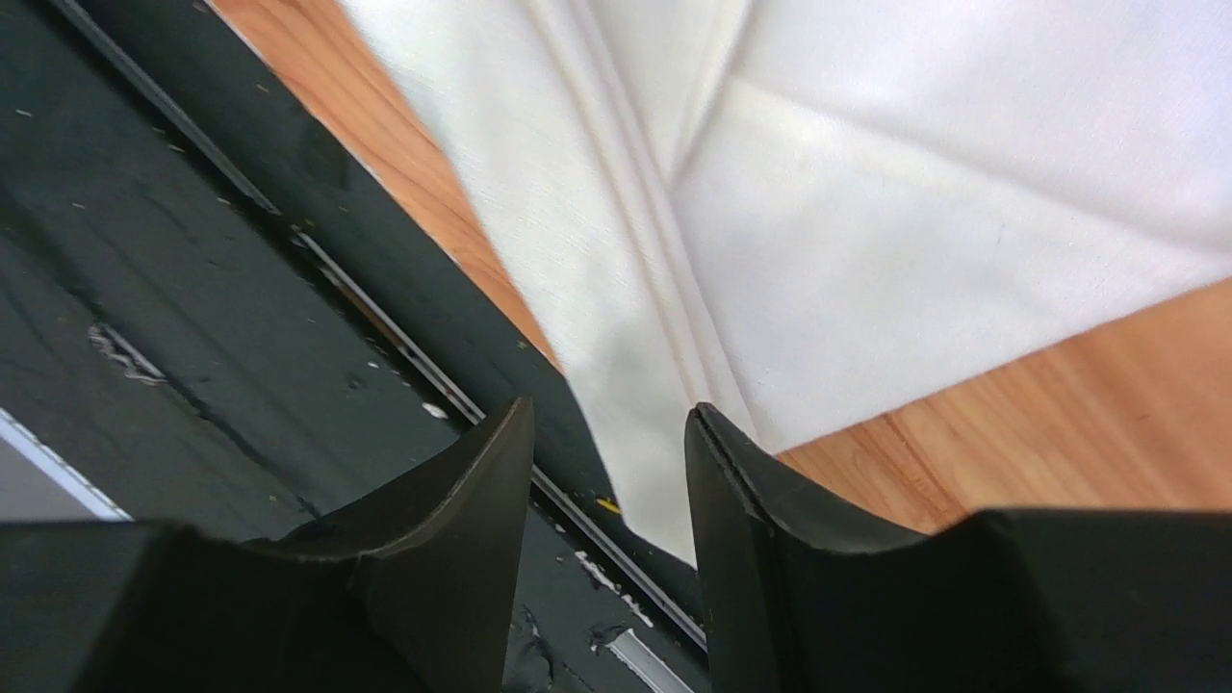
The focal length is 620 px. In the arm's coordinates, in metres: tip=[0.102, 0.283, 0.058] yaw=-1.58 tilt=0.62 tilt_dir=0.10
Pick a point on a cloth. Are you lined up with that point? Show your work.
Cloth: pixel (823, 198)
Where the gripper would land if it went straight down: (618, 365)
Error right in the image ≈ 0.058 m
Error up in the image ≈ 0.050 m
Image right, in the arm's axes = (cos(yaw), sin(yaw)) = (cos(-1.58), sin(-1.58)) = (-0.009, -1.000)
Image up, in the arm's axes = (-sin(yaw), cos(yaw)) = (1.000, -0.009)
Move = error right · image right + error up · image up = 0.058 · (-0.009, -1.000) + 0.050 · (1.000, -0.009) = (0.049, -0.058) m
Goal = tip + move = (0.102, 0.283) + (0.049, -0.058) = (0.151, 0.225) m
Distance to move = √(0.049² + (-0.058)²) = 0.076 m
Lined up (within 0.02 m)? 0.076 ≥ 0.02, so no
